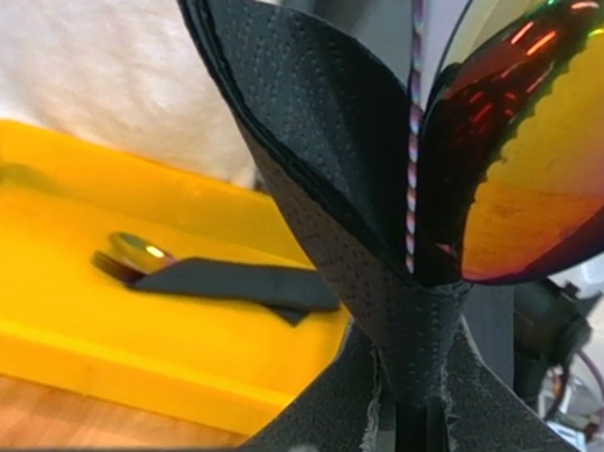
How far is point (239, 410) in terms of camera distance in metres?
0.530

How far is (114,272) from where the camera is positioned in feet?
2.164

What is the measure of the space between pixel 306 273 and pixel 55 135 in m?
0.267

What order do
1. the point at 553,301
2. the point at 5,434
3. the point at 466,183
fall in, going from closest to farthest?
the point at 466,183, the point at 5,434, the point at 553,301

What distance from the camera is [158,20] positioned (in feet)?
1.977

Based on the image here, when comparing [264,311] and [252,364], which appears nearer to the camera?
[252,364]

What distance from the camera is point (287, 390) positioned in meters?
0.596

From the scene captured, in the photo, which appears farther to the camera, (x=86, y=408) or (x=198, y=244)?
(x=198, y=244)

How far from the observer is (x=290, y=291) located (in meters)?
0.664

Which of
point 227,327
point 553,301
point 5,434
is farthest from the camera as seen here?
point 227,327

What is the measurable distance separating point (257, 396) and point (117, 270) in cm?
20.9

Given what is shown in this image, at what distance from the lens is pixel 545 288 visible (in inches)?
24.04

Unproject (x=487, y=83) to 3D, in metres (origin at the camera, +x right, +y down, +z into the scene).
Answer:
(0.023, -0.018, 0.086)

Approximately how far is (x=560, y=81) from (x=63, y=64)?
2.136 feet

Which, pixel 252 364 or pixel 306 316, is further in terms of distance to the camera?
pixel 306 316

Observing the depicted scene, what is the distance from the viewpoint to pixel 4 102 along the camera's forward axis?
0.733 metres

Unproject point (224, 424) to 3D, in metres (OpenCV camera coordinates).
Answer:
(-0.056, 0.149, 0.548)

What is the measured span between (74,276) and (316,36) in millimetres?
596

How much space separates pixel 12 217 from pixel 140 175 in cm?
11.7

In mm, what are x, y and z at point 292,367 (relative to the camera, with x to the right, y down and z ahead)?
(-6, 121, 617)

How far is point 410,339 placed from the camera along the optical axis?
0.308 ft

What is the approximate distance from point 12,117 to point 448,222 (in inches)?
28.00

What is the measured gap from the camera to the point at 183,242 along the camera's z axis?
28.24 inches
